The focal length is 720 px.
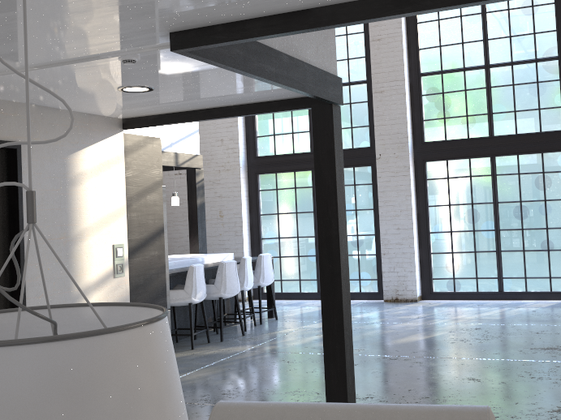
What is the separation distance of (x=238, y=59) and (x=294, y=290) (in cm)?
910

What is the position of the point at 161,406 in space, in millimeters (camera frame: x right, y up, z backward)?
(-139, -229, -855)

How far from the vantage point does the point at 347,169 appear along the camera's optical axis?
1201 centimetres

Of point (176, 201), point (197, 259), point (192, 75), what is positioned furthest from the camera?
point (176, 201)

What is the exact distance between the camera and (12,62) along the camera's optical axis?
11.9 feet

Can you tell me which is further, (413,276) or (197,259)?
(413,276)

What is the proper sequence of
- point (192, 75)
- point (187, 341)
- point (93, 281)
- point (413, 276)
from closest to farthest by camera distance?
point (192, 75) < point (93, 281) < point (187, 341) < point (413, 276)

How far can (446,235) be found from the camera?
11308mm

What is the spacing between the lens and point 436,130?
11356 millimetres

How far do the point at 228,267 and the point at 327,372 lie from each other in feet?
12.9

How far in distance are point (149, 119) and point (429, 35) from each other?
22.9 feet

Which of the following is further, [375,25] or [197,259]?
[375,25]

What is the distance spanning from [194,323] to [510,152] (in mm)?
5370

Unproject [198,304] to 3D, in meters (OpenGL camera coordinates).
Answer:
(-1.00, -1.15, -8.87)

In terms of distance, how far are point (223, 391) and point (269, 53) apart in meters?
3.26

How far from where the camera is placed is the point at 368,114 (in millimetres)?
11767

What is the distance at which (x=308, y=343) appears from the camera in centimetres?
815

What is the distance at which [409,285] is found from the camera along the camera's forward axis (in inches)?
443

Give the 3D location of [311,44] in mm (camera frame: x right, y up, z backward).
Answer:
(198, 1068, -4588)

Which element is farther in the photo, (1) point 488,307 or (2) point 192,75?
(1) point 488,307

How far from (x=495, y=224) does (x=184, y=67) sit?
806cm

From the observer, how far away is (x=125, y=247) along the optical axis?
5.74 m

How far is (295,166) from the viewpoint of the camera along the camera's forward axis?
487 inches
